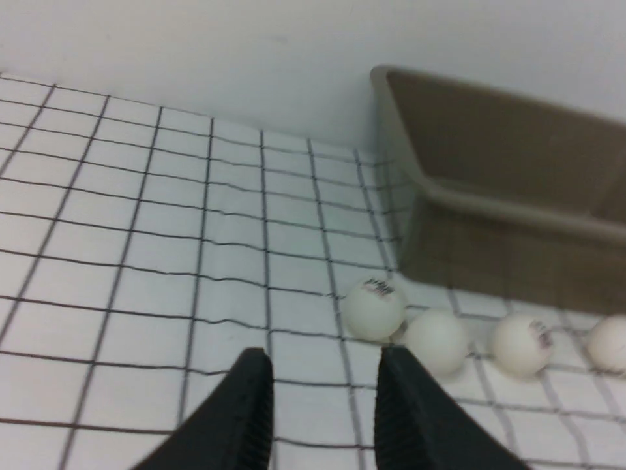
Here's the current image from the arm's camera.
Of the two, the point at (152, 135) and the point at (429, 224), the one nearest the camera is the point at (429, 224).
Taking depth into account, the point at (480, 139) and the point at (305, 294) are 27.5 centimetres apart.
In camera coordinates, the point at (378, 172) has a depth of 54.6 centimetres.
